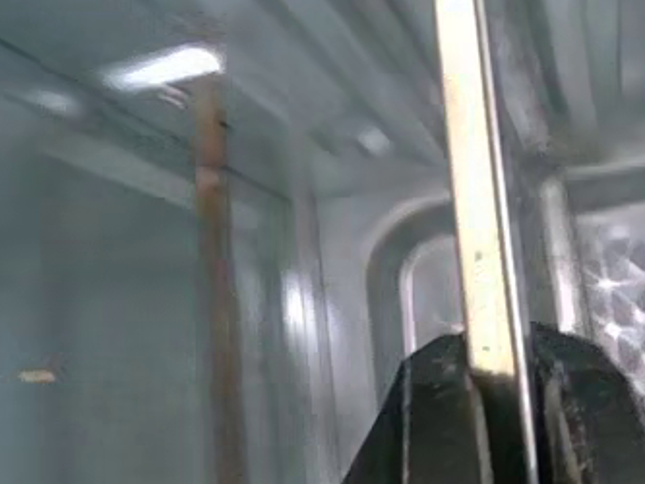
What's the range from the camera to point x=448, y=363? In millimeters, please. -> 79mm
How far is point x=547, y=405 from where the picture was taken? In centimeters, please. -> 7.0cm
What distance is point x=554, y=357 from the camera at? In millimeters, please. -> 76mm
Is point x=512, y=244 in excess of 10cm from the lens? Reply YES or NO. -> NO
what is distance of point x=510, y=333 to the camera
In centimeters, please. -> 7.3cm
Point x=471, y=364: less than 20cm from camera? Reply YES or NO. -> YES
